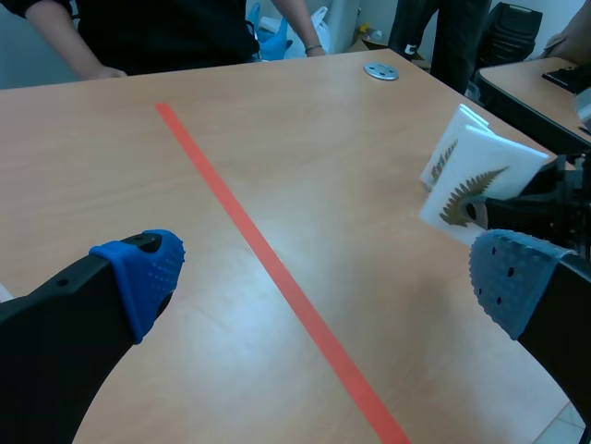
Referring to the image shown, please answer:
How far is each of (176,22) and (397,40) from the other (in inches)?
40.55

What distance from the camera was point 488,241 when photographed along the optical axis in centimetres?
10.2

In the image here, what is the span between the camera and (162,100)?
1.712 ft

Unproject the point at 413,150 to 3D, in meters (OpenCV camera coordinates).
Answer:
(0.175, -0.120, 0.553)

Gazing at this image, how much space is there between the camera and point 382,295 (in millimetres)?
370

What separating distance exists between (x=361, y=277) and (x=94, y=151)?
0.346m

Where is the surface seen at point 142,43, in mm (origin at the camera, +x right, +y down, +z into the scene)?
(-328, -392, 758)

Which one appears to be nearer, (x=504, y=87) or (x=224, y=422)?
(x=224, y=422)

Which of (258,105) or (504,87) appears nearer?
(258,105)

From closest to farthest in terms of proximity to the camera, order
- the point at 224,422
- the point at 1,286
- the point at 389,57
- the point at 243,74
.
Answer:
the point at 224,422
the point at 1,286
the point at 243,74
the point at 389,57

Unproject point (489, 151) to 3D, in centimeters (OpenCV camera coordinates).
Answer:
(15.8, -6.4, 29.8)

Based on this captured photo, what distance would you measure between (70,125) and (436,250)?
0.477 m

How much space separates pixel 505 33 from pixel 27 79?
2.287 meters

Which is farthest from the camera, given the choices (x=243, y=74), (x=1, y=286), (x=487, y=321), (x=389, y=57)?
(x=389, y=57)

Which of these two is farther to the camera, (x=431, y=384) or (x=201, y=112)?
(x=201, y=112)

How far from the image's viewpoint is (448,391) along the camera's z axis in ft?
1.036

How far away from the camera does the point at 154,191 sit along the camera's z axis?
407 mm

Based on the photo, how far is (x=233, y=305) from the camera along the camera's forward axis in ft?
1.099

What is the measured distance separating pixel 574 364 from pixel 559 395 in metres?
0.334

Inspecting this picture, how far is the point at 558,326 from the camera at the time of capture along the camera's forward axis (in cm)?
8.0

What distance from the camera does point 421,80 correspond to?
0.771m

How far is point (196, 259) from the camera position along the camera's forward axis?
0.359m

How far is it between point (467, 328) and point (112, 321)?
35.8cm
